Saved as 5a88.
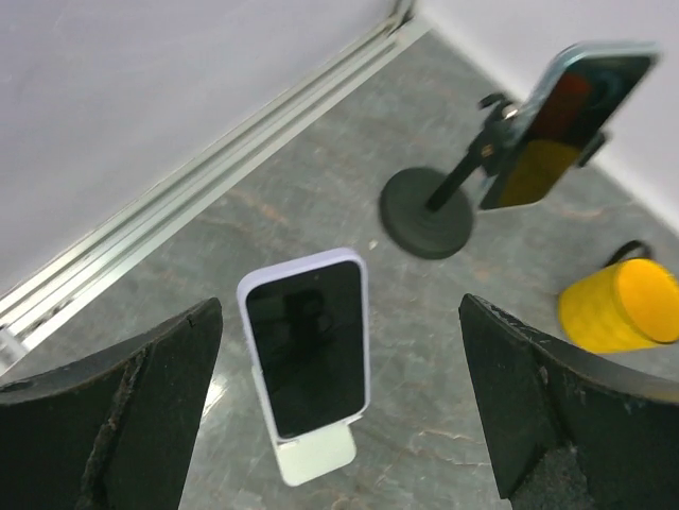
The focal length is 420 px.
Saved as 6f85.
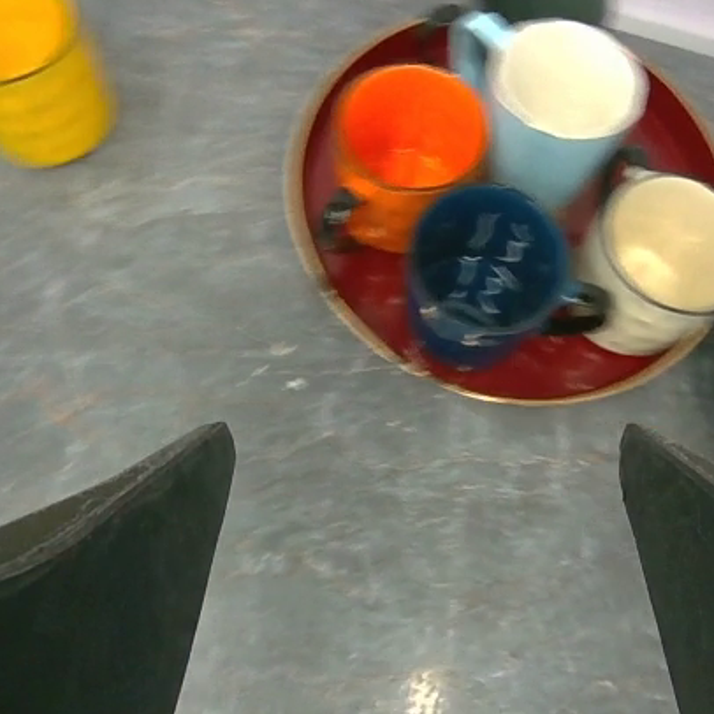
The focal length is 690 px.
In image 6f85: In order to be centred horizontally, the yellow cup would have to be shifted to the right.
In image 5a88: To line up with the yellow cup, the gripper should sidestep right.
